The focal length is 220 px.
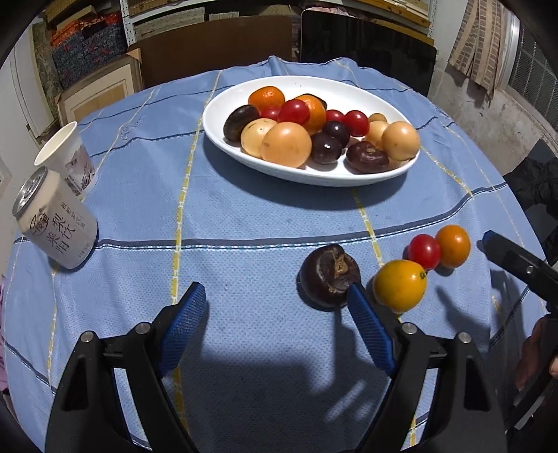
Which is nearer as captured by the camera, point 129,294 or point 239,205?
point 129,294

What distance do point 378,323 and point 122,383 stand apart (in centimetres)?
17.2

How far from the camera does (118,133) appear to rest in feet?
0.870

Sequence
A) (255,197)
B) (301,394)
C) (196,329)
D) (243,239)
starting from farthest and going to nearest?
(255,197), (243,239), (196,329), (301,394)

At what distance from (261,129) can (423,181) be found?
0.642 ft

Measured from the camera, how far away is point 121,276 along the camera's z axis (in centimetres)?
14.1

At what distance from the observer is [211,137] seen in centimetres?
17.7

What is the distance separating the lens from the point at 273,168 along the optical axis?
15.4cm

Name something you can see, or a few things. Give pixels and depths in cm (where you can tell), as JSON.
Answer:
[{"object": "paper cup", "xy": [67, 157]}, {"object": "white drink can", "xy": [55, 220]}, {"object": "dark brown fruit", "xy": [327, 275], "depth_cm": 12.5}, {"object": "white oval plate", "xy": [226, 108], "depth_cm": 23.8}, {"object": "orange fruit", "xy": [452, 246], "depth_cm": 13.0}, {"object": "red cherry tomato", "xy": [423, 252], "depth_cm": 13.4}]

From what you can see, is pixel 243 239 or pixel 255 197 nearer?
pixel 243 239

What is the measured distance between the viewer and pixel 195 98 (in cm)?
31.4

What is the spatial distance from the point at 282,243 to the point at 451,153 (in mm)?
273

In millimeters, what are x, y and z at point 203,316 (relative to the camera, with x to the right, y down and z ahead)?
(-48, 58, 130)

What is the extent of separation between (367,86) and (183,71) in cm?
99.9

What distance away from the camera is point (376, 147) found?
0.664ft

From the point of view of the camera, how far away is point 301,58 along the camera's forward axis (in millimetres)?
898

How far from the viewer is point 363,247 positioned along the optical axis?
0.161m

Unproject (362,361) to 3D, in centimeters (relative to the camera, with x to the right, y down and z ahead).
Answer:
(5.8, 8.8, 11.5)
